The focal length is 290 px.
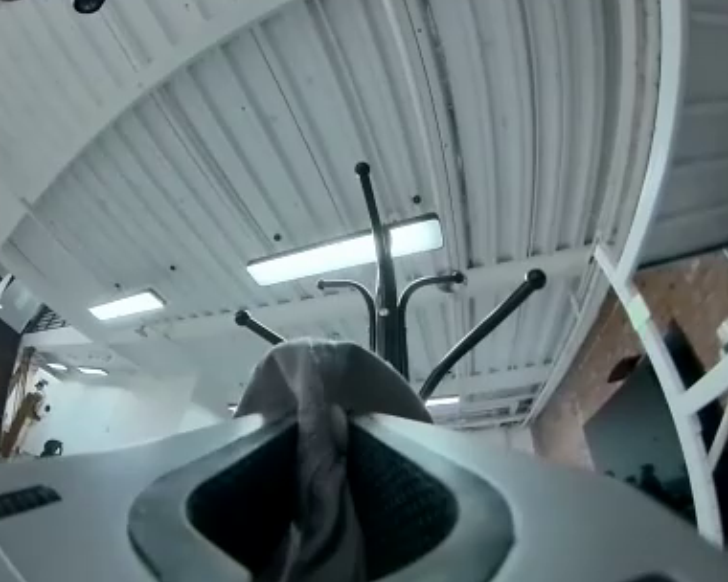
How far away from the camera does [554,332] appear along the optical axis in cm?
283.3

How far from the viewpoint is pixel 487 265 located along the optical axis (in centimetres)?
222.1

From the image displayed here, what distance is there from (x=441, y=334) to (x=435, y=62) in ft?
7.797

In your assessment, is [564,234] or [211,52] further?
[564,234]

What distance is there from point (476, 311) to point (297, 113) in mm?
2193

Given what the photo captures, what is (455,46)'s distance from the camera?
111.9 centimetres

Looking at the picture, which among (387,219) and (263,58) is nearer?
(263,58)

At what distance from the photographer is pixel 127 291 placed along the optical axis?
262.4 centimetres

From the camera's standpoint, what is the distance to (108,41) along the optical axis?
88.6cm

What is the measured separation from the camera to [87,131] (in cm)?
112.7

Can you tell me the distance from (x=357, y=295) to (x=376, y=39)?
1796 millimetres

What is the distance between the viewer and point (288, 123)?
55.76 inches

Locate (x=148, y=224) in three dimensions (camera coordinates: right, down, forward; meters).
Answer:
(-1.767, -0.537, 1.953)

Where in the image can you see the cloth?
(301, 558)

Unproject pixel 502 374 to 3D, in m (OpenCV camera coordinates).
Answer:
(1.792, 1.071, 3.551)

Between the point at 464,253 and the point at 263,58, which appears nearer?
the point at 263,58

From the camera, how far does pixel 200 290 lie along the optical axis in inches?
100.69

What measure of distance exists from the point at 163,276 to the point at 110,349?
245.5 centimetres
